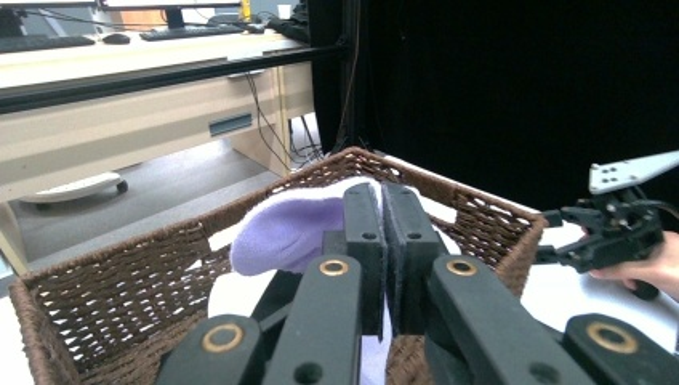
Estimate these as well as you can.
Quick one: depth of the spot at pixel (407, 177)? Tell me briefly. About 43.5 cm from the camera.
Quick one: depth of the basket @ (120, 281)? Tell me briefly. About 32.3 cm from the camera.
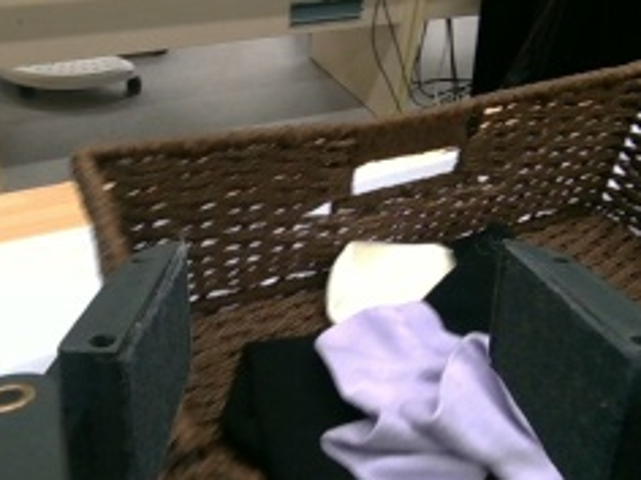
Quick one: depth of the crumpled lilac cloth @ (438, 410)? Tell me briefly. About 25.6 cm from the camera.
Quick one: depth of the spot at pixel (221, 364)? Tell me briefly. About 32.0 cm from the camera.
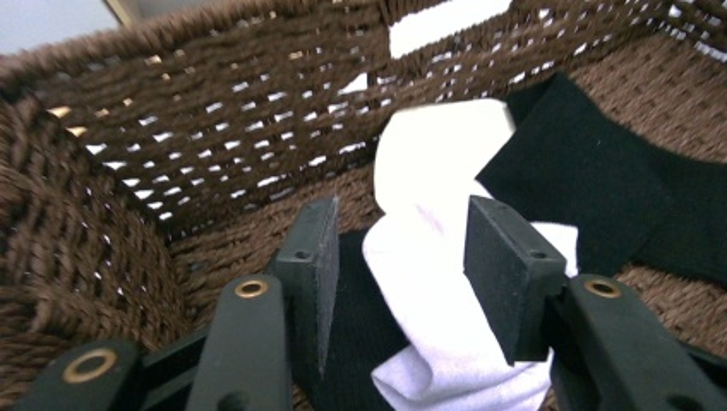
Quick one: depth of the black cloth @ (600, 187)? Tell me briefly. About 17.8 cm from the camera.
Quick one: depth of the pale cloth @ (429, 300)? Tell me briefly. About 16.2 cm from the camera.
